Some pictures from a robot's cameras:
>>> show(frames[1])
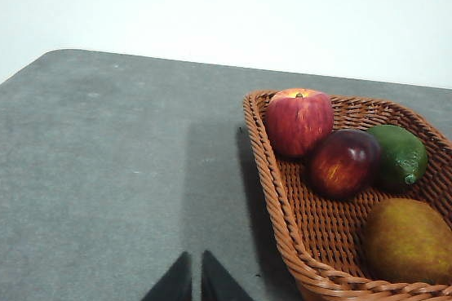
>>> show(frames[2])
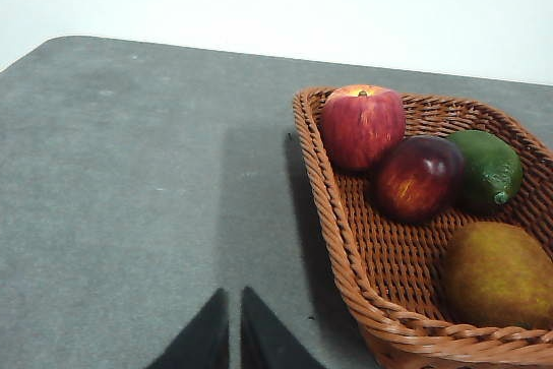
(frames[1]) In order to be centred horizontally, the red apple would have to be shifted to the left.
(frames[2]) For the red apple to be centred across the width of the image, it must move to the left.
